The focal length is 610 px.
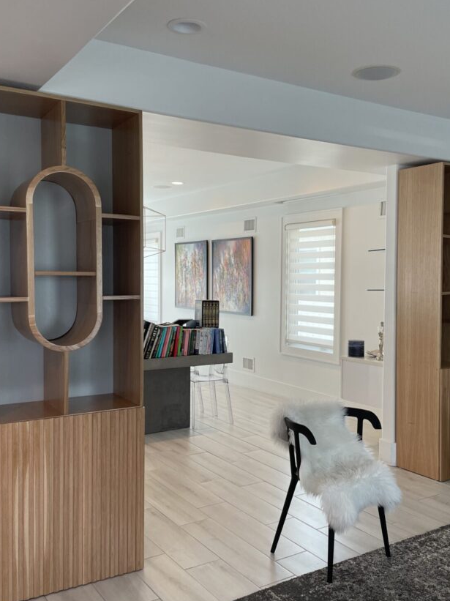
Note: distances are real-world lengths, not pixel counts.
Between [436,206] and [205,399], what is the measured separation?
375cm

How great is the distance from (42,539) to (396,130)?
3.24m

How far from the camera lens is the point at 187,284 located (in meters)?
9.39

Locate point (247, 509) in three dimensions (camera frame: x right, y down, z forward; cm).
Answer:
(14, 129, 376)

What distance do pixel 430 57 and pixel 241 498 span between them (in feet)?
9.25

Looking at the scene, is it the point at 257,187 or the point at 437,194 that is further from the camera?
the point at 257,187

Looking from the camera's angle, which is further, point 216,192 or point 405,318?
point 216,192

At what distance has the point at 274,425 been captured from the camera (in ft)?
10.2

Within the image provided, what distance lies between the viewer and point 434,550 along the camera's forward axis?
3154mm

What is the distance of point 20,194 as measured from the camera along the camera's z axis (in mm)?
2808

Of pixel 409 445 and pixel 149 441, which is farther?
pixel 149 441

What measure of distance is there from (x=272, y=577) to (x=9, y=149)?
239cm

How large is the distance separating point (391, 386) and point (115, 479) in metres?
2.47

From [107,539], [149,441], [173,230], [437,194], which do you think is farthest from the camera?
[173,230]

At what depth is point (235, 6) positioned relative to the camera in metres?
2.55

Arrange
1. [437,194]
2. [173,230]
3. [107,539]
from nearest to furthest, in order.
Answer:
[107,539] < [437,194] < [173,230]

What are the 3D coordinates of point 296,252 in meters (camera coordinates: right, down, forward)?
(0.83, -0.56, 7.09)

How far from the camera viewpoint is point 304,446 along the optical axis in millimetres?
3141

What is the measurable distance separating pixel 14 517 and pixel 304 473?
1.35 meters

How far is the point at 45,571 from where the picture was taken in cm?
278

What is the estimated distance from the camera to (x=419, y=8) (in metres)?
2.53

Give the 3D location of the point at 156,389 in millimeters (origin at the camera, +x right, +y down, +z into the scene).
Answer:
(-614, 810, 5581)

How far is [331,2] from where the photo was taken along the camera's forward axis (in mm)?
2497
